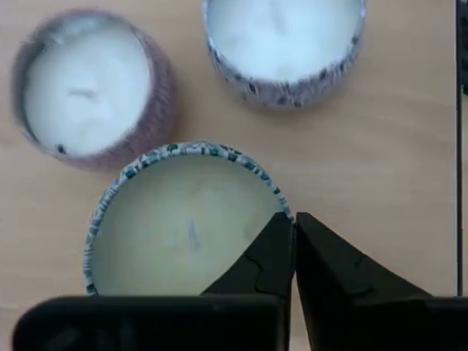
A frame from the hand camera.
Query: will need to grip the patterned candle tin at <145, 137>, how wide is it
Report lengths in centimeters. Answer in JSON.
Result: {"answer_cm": 6.2}
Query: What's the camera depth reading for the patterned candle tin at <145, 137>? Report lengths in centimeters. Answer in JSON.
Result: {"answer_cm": 12.9}
